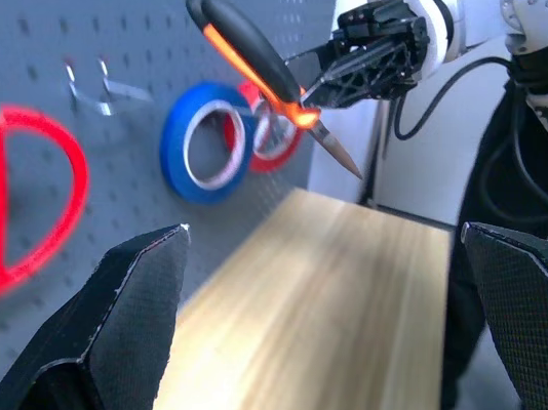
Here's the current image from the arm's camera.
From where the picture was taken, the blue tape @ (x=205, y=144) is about 0.41 m away.
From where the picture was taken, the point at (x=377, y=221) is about 0.68 m away.
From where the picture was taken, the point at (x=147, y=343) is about 0.08 m away.
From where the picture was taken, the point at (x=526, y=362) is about 0.07 m away.
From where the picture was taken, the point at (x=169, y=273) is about 0.09 m away.
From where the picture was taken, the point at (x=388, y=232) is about 0.65 m away.
